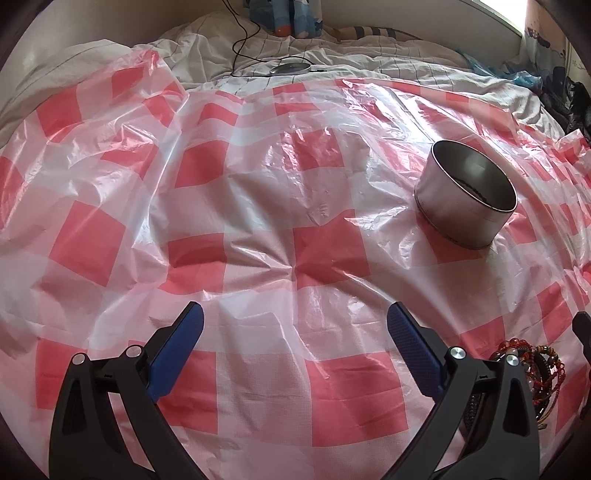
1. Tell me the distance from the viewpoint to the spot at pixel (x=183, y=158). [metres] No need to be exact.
about 0.22 m
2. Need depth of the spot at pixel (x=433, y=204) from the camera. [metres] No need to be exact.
about 0.16 m
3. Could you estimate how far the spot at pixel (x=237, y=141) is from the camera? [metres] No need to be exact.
about 0.23 m
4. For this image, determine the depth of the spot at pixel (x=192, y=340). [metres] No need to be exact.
about 0.10 m
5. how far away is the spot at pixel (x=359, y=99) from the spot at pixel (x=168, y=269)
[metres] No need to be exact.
about 0.35 m
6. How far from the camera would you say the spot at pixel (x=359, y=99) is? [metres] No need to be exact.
about 0.30 m
